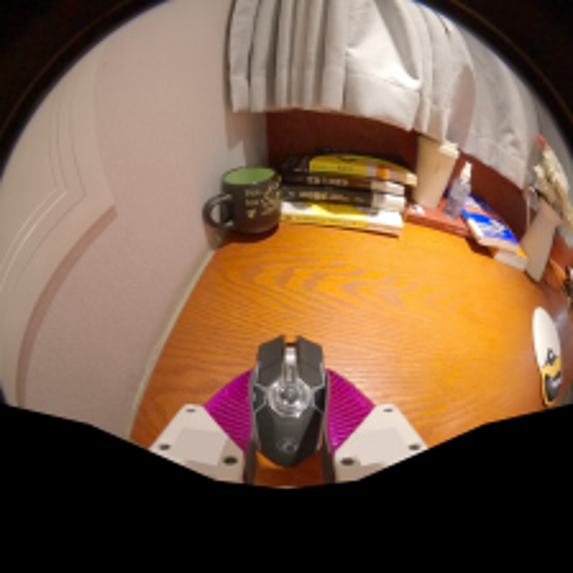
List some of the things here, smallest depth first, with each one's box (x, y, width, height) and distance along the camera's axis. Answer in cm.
1. black mug: [202, 166, 79, 67], 28.3 cm
2. clear spray bottle: [445, 161, 26, 59], 30.7 cm
3. white paper cup: [412, 136, 46, 71], 30.9 cm
4. book: [281, 202, 123, 33], 36.0 cm
5. book: [404, 197, 67, 41], 36.2 cm
6. book: [279, 153, 138, 41], 37.1 cm
7. book: [281, 184, 126, 28], 37.2 cm

